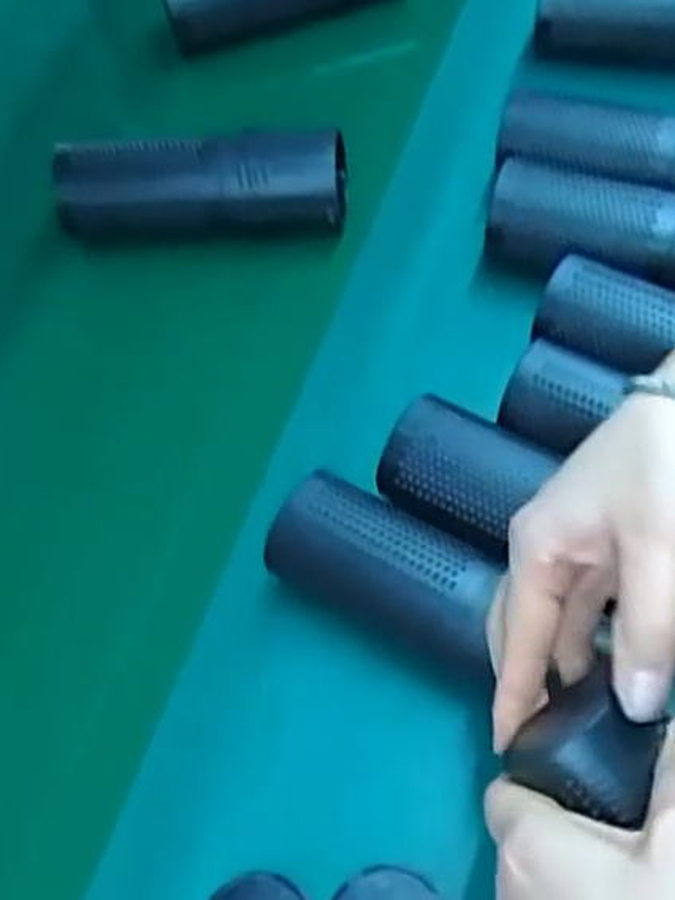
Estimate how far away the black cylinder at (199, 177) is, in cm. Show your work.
Endpoints: (54, 190), (346, 179)
True span ≈ 16.9 cm
Span in pixels = √((346 - 54)² + (190 - 179)²) = 292 px
Focal length ≈ 1090 px
Depth = focal length · true span / span in pixels = 1090 · 16.9 / 292 = 63.1 cm
